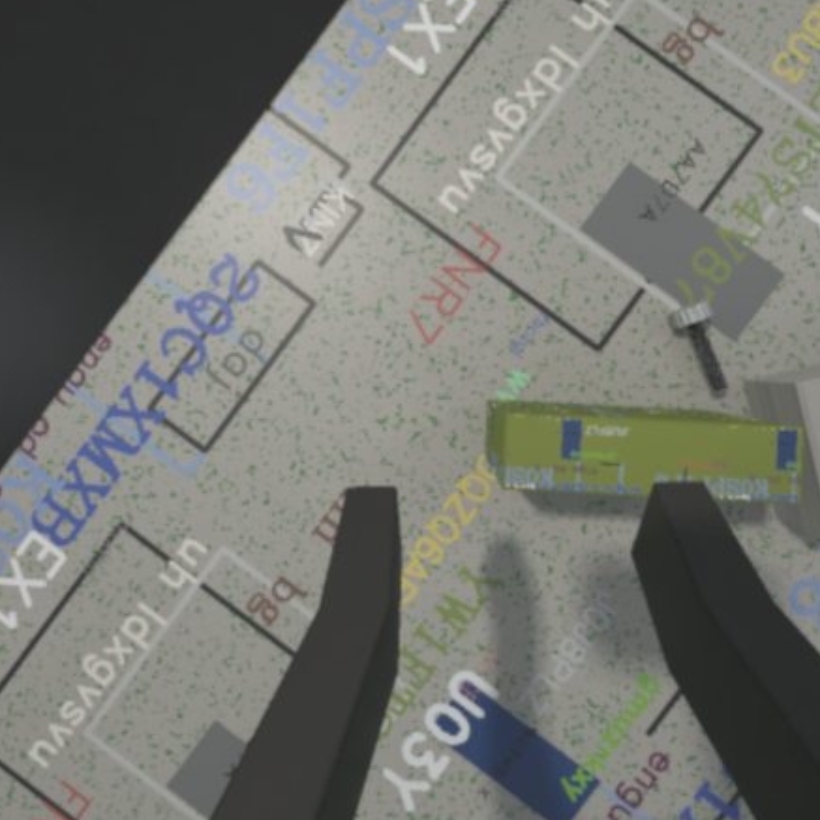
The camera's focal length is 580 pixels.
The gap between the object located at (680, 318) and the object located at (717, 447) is 7 millimetres.
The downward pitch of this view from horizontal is 85 deg.
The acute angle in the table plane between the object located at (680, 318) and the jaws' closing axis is 69 deg.
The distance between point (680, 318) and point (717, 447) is 64 millimetres.
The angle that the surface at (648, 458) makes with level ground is 0 deg.
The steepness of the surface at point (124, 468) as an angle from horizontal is 0 deg.
